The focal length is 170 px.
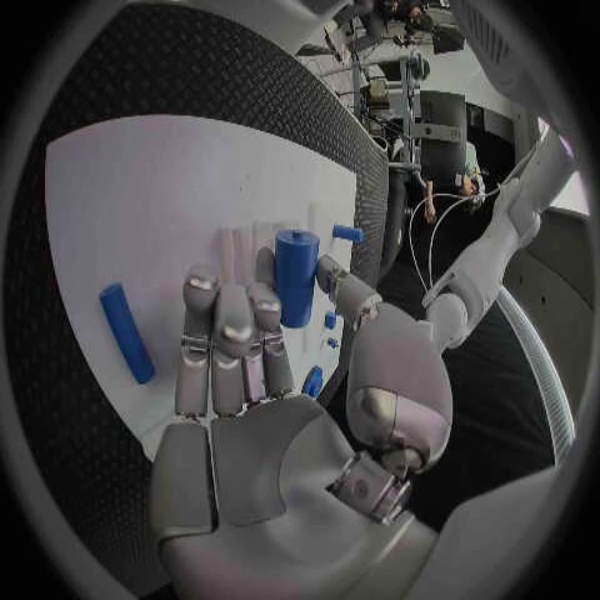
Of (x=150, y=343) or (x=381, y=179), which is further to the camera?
(x=381, y=179)

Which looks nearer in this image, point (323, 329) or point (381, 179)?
point (323, 329)

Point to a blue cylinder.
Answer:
(295, 276)

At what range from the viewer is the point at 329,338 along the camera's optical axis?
307 millimetres

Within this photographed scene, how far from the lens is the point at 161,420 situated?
0.099 m

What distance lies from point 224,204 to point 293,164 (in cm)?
8.6

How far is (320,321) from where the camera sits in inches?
11.05

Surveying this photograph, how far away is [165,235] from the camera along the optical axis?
0.084 metres

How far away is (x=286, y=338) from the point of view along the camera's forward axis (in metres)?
0.212

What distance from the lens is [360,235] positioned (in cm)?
20.7

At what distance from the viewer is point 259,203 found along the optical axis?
13.5 centimetres

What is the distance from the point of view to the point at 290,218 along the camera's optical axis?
16.8 cm

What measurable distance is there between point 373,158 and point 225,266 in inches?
17.05

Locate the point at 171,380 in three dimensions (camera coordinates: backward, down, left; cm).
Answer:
(-10.5, 5.2, 9.8)

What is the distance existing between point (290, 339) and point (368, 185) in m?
0.345

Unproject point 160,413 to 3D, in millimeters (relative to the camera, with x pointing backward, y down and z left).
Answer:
(-98, 76, 111)

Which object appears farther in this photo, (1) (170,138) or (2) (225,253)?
(2) (225,253)
